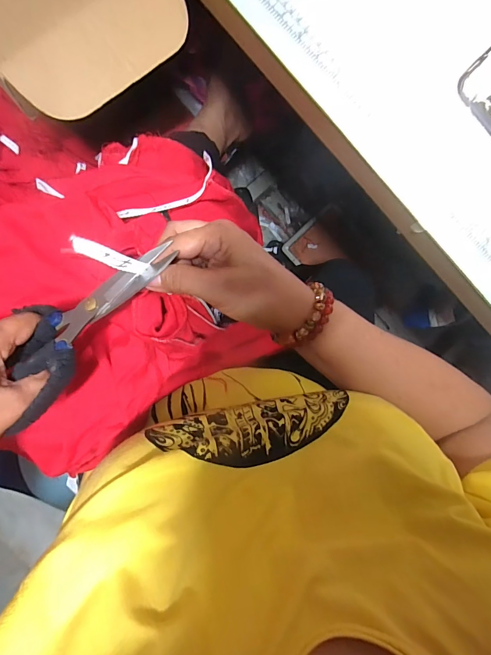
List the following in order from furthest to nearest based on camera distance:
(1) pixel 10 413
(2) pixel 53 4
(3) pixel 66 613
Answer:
(2) pixel 53 4, (1) pixel 10 413, (3) pixel 66 613

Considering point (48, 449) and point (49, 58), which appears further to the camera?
point (48, 449)

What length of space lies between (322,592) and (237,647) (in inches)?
1.91

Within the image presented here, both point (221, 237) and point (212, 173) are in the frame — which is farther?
point (212, 173)

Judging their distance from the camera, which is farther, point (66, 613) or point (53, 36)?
point (53, 36)

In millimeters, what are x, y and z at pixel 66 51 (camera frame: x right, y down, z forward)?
(-168, -259, 333)

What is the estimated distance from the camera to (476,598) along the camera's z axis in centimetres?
17.4

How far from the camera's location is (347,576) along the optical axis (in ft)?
0.62

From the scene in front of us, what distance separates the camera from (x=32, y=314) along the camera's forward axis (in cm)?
26.2

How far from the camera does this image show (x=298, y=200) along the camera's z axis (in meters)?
1.03

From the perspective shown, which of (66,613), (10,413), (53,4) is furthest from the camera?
(53,4)

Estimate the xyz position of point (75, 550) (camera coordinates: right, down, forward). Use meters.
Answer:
(-0.093, 0.122, 0.195)

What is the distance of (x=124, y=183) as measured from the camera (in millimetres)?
358

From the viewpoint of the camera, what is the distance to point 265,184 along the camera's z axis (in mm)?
998

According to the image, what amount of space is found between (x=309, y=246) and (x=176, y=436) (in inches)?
33.03

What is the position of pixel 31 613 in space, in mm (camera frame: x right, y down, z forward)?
(-107, 143, 177)

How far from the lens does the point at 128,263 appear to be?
23.4 cm

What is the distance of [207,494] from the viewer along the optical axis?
0.22m

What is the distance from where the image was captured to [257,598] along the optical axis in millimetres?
183

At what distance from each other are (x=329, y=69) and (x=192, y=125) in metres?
0.30

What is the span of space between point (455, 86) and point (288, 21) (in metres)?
0.18

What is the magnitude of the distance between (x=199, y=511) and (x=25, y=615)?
95 millimetres

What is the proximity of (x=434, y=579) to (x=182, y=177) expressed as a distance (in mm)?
414
